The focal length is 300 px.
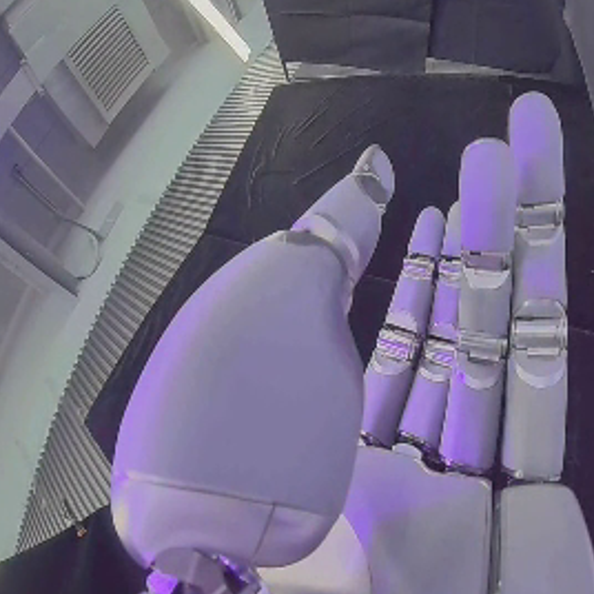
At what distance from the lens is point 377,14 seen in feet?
3.17

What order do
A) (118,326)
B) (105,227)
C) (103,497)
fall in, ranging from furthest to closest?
1. (105,227)
2. (118,326)
3. (103,497)

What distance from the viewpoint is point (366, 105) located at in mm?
1107

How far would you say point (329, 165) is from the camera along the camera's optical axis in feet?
3.41

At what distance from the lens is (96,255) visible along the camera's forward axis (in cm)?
140.6

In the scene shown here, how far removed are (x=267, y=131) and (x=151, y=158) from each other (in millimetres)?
809

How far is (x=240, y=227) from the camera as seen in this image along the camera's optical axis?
1.08 metres

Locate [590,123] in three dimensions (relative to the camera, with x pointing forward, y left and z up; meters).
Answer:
(0.650, -1.001, 0.471)

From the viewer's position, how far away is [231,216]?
113.1 centimetres

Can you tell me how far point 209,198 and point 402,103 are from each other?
0.85m

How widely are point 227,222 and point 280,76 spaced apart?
0.87 meters

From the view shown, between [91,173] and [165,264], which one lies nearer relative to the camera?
[165,264]

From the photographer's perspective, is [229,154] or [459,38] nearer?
[459,38]

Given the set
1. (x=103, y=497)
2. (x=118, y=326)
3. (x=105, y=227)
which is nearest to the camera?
(x=103, y=497)

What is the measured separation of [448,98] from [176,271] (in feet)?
3.82

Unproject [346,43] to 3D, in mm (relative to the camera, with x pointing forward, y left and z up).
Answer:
(1145, -204, 907)

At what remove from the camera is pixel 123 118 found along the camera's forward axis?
5.949 ft

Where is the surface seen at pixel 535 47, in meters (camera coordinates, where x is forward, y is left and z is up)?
(0.706, -0.833, 0.709)

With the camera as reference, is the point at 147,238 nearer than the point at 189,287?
No

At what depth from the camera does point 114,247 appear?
1.39 m

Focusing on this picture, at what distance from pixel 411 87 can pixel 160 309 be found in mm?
1186

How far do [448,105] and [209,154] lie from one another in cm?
110.5

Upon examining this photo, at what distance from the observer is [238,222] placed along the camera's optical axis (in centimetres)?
109.6
